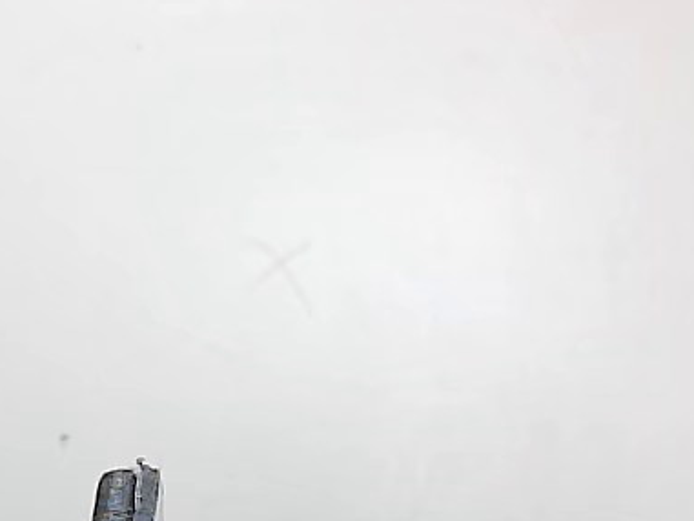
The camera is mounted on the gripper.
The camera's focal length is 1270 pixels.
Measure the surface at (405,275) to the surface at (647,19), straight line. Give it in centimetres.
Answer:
About 9.1 centimetres
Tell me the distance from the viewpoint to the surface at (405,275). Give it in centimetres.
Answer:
About 24.0 centimetres
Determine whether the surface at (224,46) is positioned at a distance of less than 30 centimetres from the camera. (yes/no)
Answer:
Yes
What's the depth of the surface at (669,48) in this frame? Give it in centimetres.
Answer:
About 27.5 centimetres
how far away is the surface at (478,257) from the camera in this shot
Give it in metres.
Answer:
About 0.244 metres
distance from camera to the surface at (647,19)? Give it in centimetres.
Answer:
About 27.8 centimetres
